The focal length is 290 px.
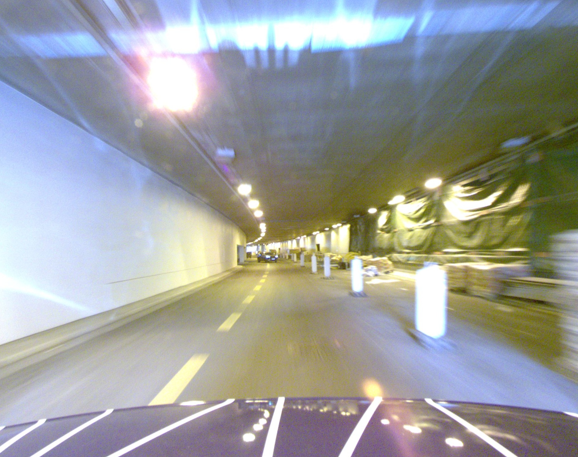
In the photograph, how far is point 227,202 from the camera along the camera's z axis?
627 inches

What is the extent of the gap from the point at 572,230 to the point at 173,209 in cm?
1266

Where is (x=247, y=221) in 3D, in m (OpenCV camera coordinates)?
(-3.88, -0.58, 26.72)

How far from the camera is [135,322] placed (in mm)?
6908

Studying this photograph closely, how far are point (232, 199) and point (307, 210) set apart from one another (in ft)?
22.4

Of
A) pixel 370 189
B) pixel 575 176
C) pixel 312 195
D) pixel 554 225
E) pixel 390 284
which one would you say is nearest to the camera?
pixel 575 176

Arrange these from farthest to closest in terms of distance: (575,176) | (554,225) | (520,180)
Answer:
(520,180)
(554,225)
(575,176)

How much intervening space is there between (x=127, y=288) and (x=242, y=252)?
32.8 m

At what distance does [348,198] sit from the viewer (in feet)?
53.2

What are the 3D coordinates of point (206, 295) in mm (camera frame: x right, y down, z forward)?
(-3316, 2676, 11228)

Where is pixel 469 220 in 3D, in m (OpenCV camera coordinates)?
(6.93, -0.30, 11.27)

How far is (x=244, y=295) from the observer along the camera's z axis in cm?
1074

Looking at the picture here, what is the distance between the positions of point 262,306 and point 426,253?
32.5ft

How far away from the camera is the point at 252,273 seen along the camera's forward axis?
71.1ft

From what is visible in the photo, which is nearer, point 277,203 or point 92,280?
point 92,280

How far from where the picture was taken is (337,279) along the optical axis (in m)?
15.5

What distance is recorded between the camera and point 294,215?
23.2 meters

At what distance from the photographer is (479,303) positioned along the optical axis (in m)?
8.17

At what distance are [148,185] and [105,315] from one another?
4508 mm

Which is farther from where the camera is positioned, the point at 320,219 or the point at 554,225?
the point at 320,219

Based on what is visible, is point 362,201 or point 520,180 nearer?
point 520,180

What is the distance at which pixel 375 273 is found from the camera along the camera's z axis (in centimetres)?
1583

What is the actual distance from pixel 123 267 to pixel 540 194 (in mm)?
11815
